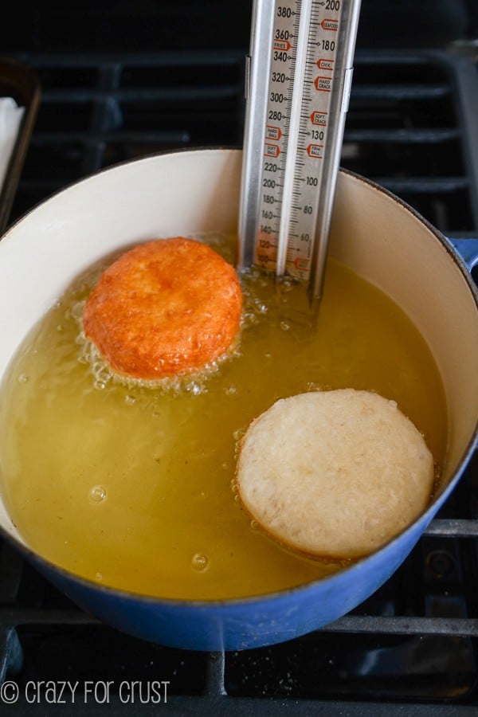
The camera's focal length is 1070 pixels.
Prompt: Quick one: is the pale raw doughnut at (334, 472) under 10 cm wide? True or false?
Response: True

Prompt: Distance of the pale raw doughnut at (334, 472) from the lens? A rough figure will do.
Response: 0.45 m

